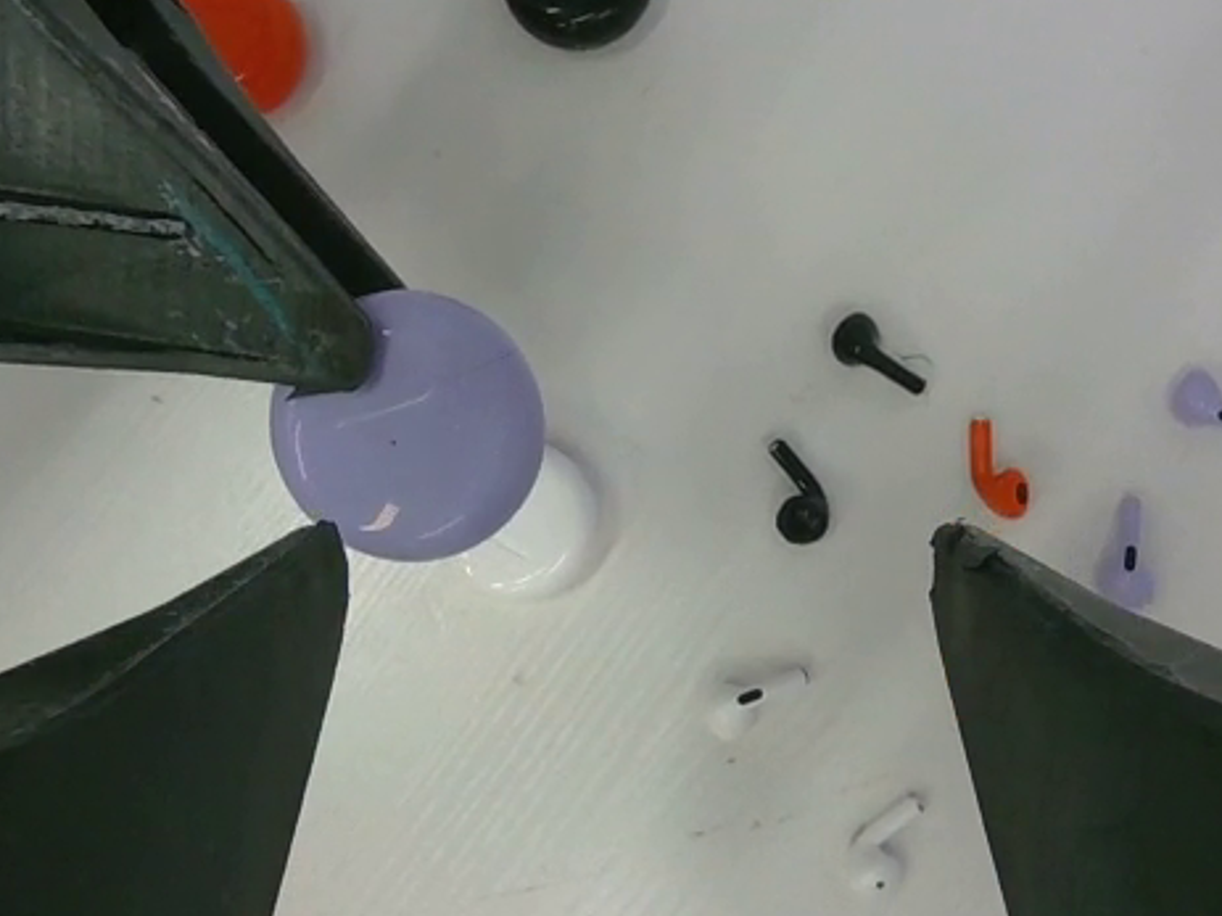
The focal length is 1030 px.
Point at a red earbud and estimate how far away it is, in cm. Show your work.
Pixel: (1004, 489)
Endpoints: (969, 435), (1022, 516)
Size in the image = √((1022 - 969)² + (516 - 435)²) = 97 px
Physical size ≈ 2.9 cm
Depth = focal length · physical size / size in the image = 1030 · 2.9 / 97 = 30.8 cm
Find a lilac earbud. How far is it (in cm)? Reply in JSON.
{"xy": [1196, 399], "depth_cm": 31.1}
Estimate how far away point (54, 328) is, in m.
0.17
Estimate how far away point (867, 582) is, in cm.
31.7
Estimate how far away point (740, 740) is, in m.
0.32
